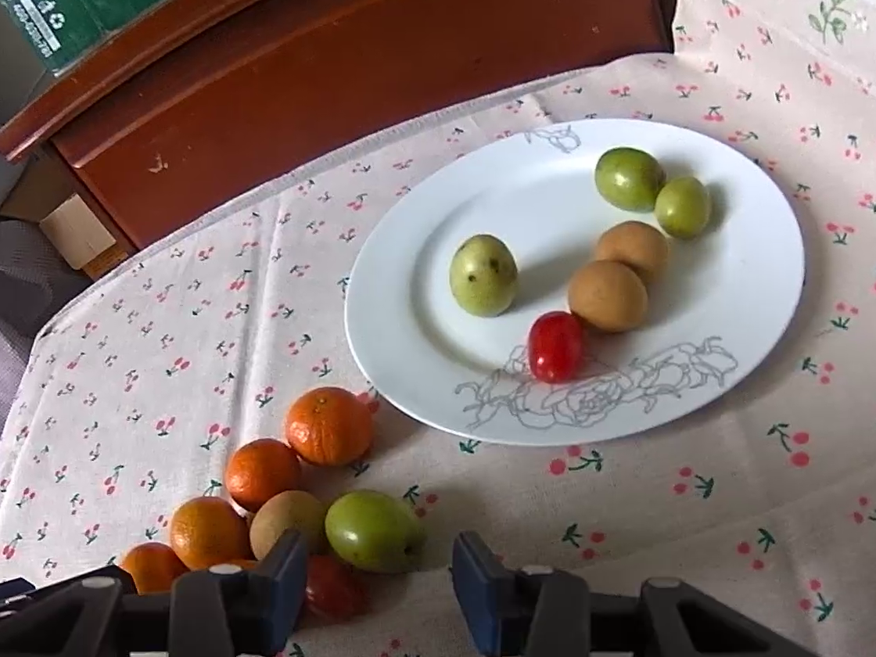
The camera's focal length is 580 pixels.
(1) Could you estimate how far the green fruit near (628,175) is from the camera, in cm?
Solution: Around 21.9 cm
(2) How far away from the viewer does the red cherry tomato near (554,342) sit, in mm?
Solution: Around 192 mm
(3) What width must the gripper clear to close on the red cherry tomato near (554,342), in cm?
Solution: Around 1.9 cm
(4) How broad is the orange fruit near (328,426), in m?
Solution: Around 0.033 m
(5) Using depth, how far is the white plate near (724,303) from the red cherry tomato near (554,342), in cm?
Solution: Around 6.9 cm
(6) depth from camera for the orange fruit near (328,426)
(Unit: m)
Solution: Around 0.214 m
